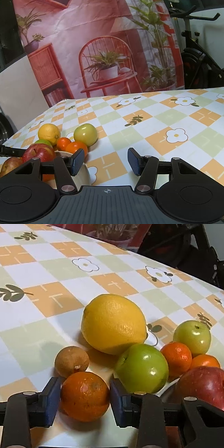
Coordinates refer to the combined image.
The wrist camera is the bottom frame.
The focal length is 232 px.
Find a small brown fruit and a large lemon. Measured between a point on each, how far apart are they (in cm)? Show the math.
Small brown fruit: at (72, 361), depth ≈ 18.5 cm
Large lemon: at (114, 324), depth ≈ 20.2 cm
Offset across the image ≈ 4.7 cm
Depth offset = 20.2 - 18.5 = 1.7 cm
Total distance = √(offset across the image² + depth offset²) = √(4.7² + 1.7²) = 5.0 cm
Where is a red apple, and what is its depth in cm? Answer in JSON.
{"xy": [209, 392], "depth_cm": 15.2}
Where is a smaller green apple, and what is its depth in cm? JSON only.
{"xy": [192, 337], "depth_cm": 24.3}
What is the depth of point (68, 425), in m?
0.168
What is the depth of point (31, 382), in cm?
18.6
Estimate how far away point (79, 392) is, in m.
0.144
